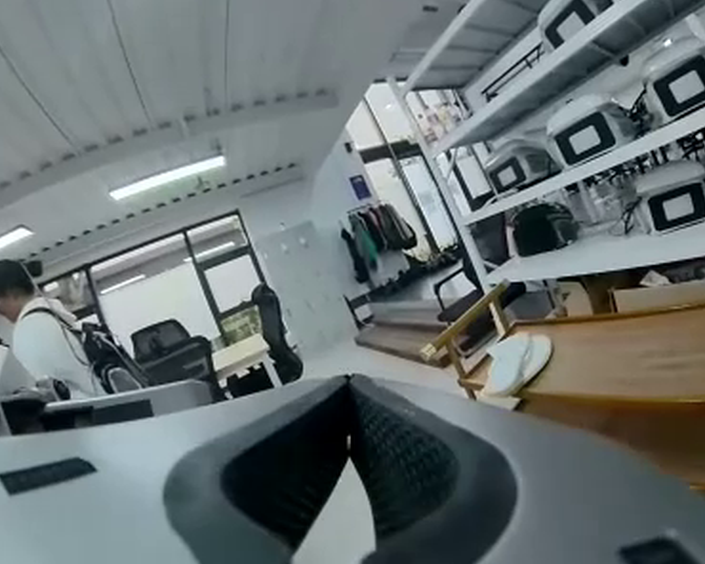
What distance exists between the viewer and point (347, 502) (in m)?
1.292

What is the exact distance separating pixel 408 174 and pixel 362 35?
12.577ft

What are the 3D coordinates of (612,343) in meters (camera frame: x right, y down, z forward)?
(0.555, 0.152, 0.502)

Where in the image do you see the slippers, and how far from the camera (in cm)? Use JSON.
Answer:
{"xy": [519, 362], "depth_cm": 59.8}

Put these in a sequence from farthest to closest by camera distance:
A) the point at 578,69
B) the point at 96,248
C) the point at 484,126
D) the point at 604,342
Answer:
the point at 96,248
the point at 484,126
the point at 578,69
the point at 604,342

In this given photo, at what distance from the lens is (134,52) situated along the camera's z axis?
1267 mm

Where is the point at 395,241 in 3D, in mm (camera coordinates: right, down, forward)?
(700, -658, 4632)

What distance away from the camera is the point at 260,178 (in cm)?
436.7

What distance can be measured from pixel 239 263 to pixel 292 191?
57.96 inches

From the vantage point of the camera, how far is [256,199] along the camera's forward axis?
14.281 ft

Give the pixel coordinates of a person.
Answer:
(31,326)

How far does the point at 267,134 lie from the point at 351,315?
278.8cm

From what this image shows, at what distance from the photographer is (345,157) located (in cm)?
497.4

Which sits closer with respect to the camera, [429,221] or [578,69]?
[578,69]

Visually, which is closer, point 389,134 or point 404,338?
point 404,338

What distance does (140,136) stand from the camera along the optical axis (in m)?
2.081

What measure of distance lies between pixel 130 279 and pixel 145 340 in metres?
3.294

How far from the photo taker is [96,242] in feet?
11.132

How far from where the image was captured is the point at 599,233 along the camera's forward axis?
1.223 metres
